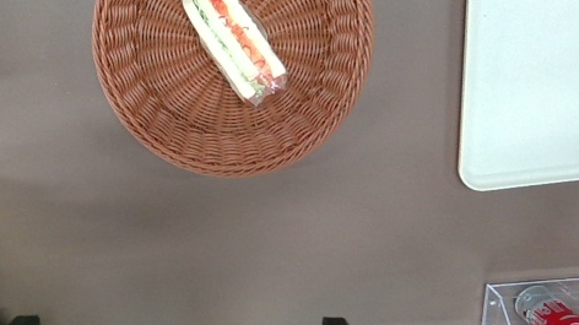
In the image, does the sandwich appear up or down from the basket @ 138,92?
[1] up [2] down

[1]

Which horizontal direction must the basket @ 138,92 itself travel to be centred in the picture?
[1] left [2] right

[2]

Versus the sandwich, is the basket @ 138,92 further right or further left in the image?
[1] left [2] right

[1]

